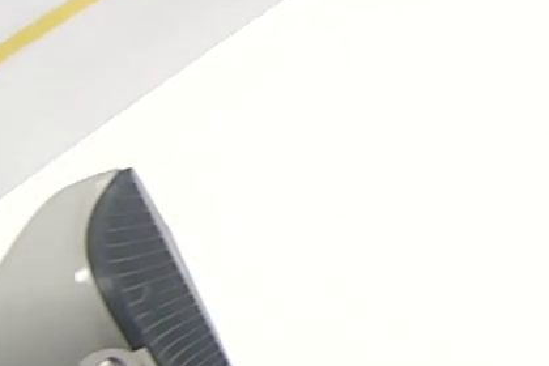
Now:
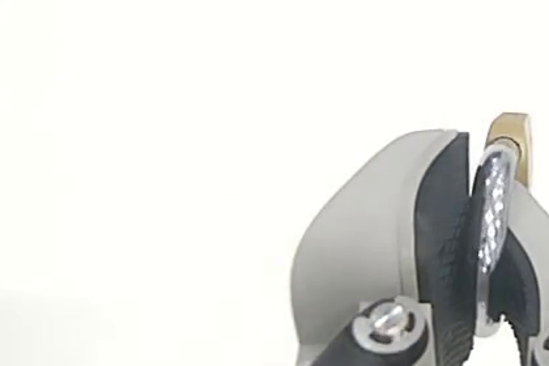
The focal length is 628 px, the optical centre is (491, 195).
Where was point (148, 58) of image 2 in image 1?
[298, 176]
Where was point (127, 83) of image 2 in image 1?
[283, 199]
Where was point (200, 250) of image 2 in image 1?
[346, 327]
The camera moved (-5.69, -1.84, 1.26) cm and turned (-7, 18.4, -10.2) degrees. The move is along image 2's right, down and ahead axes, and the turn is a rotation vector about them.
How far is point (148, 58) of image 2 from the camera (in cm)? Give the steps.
Match in image 1: (298, 176)
Lens distortion: too large to triangulate
Estimated depth ≈ 33.9 cm
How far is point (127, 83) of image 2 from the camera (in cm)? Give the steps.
Match in image 1: (283, 199)
Lens distortion: too large to triangulate
Estimated depth ≈ 32.7 cm
